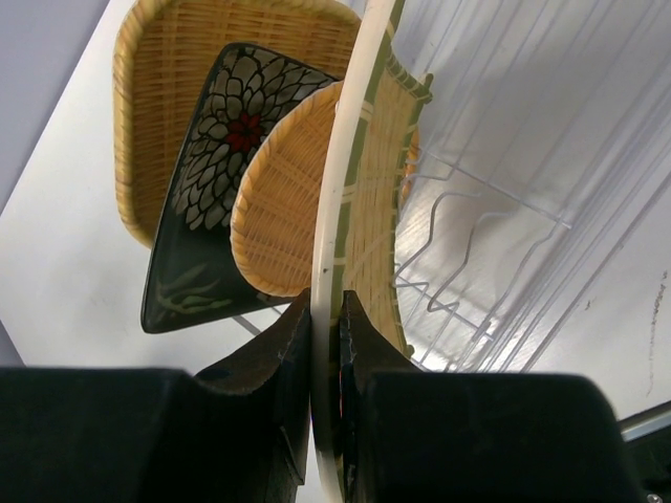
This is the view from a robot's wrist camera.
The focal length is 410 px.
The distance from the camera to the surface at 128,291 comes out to 0.581 m.
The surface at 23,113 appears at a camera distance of 0.580 m.
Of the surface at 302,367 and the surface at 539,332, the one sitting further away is the surface at 539,332.
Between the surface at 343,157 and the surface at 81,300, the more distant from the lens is the surface at 81,300.
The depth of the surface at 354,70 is 0.106 m.
